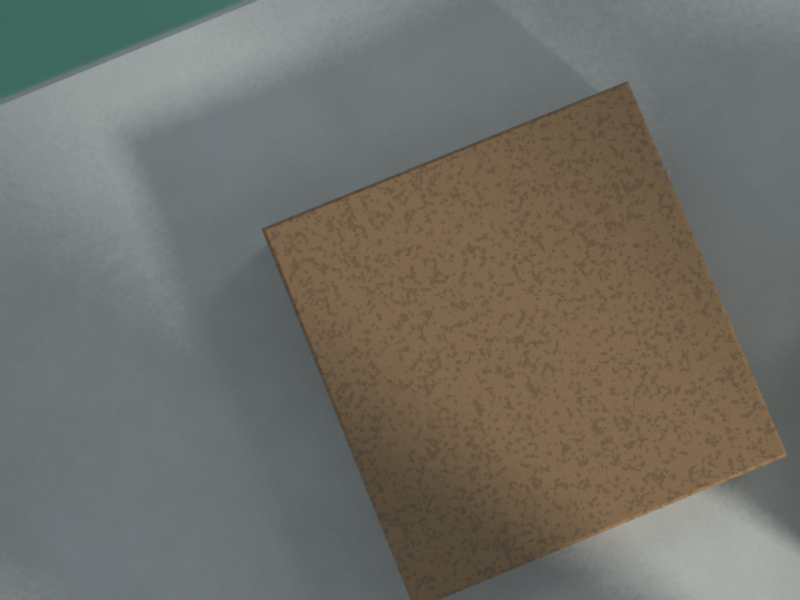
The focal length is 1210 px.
**Question:** Could you estimate how far the box at pixel 522,344 is from the camera?
**Answer:** 26.9 centimetres.

**Question:** Compute the depth of the surface at 322,446 in camera coordinates.
**Answer:** 28.9 centimetres.

**Question:** I'm checking: the surface at 515,153 further than 38 centimetres from the camera? True or false?
**Answer:** False.

**Question:** What's the distance from my viewpoint to the surface at 684,511?
**Answer:** 28.8 centimetres.

**Question:** Determine whether the surface at 469,261 is positioned at a distance of less than 51 centimetres from the camera. True or false?
**Answer:** True.

**Question:** Tell me the distance from the camera to the surface at 494,154.
**Answer:** 27.2 centimetres.

**Question:** What is the true 3D distance from the surface at 684,511 to the box at pixel 522,344?
**Answer:** 6.0 centimetres.

**Question:** At what distance from the camera does the surface at 440,531 appear?
**Answer:** 26.6 centimetres.

